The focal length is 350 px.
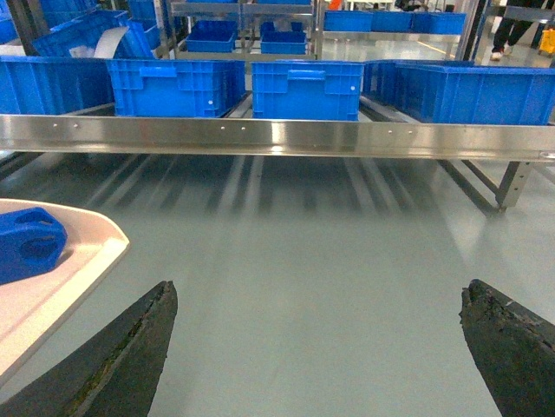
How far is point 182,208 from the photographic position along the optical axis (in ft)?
4.106

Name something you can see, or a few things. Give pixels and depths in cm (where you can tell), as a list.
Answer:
- steel shelf leg (512,179): 118.3 cm
- rail (277,136)

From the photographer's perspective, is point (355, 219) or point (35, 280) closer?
point (35, 280)

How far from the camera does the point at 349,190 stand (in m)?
1.355

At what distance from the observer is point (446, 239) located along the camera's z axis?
1.093 metres

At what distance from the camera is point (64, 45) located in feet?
4.501

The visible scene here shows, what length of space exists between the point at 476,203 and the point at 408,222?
0.319 m

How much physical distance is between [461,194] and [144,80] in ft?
3.870

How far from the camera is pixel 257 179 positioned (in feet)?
4.745

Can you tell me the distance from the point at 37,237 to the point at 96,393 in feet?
0.870

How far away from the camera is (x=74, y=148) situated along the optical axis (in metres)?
0.977

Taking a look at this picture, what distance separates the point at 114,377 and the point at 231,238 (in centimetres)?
103.8

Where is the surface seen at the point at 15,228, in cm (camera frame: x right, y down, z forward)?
(-20.7, 1.1, 26.6)

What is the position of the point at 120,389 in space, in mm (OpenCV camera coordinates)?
(-35, 37, 73)

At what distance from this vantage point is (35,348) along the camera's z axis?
9.31 inches

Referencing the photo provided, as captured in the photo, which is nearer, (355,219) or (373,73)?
(355,219)

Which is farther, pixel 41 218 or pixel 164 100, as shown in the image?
pixel 164 100

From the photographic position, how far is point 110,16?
134.1 cm
